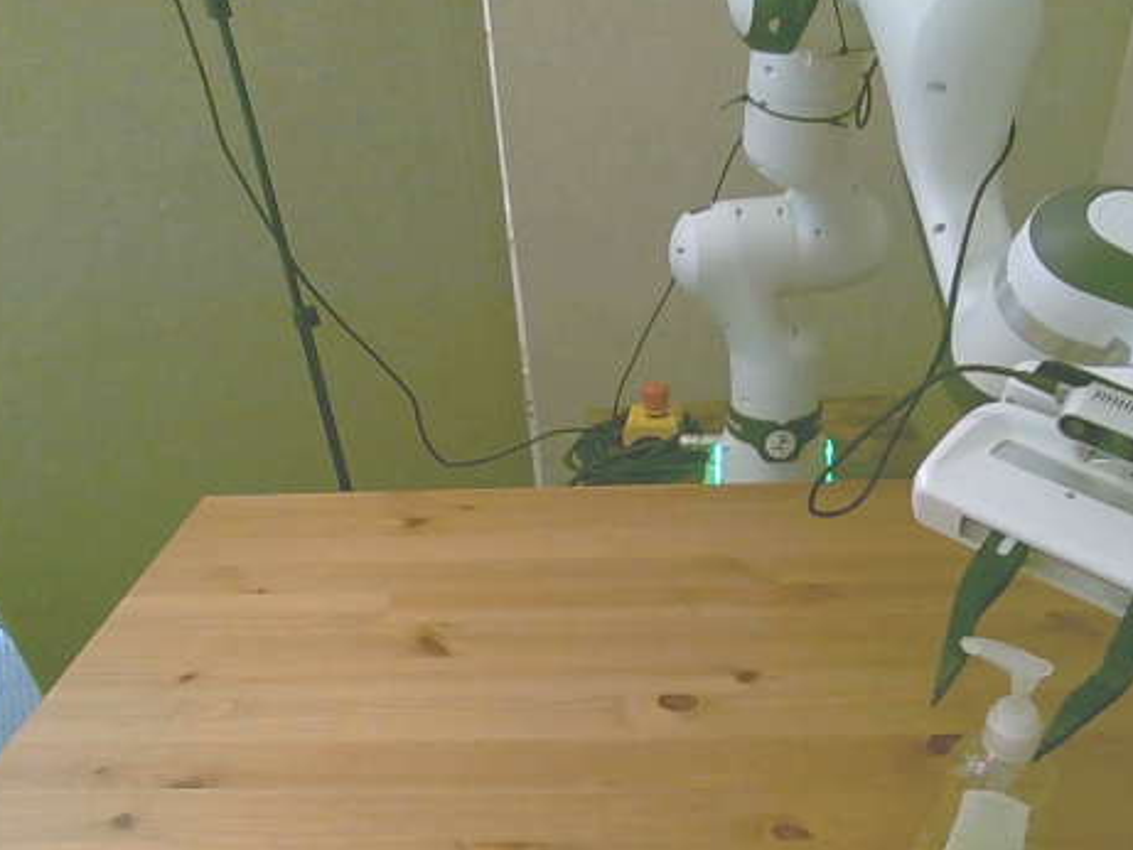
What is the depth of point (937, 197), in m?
0.683
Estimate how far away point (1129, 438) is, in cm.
51.0
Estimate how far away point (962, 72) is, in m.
0.635
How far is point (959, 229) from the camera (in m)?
0.678
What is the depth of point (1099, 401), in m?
0.517
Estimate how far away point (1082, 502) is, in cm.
50.8
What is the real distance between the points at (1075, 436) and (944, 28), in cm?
29.7
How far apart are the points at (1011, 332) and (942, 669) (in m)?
0.227
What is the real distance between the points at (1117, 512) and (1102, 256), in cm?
14.1
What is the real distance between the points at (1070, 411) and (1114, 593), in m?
0.101
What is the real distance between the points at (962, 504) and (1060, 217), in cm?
17.3
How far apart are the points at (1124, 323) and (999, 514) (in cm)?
13.2
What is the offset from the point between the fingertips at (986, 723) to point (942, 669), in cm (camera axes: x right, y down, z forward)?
-1.9, -2.6, 0.8
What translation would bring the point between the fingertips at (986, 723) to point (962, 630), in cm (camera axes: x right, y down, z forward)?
-0.6, -4.5, 1.7
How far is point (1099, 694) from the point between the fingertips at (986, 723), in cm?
5.3
